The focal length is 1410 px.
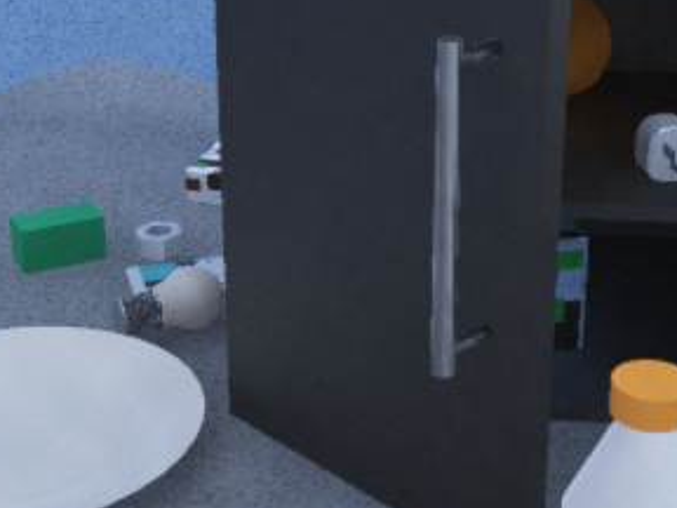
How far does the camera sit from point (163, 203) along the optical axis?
3.794 ft

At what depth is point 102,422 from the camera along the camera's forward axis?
33.25 inches

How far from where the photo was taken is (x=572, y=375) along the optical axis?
2.872ft

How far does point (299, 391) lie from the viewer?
0.794m

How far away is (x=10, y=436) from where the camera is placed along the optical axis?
83.2 centimetres

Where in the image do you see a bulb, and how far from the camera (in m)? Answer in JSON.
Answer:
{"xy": [172, 304], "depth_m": 0.929}

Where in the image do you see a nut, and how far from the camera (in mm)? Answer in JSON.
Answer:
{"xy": [158, 241], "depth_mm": 1049}
